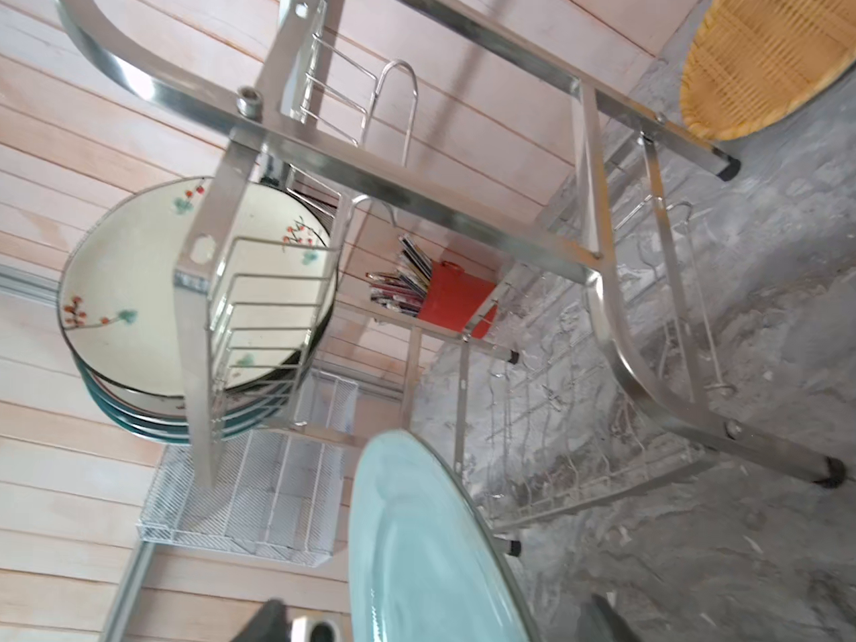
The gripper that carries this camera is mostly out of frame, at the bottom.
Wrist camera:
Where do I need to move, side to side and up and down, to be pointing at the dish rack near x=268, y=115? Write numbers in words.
left: six centimetres / up: nine centimetres
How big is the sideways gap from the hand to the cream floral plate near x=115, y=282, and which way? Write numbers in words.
left: twenty-four centimetres
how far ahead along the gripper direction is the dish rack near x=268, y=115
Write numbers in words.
fourteen centimetres
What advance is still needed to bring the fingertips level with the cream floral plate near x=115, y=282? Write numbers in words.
twenty-seven centimetres
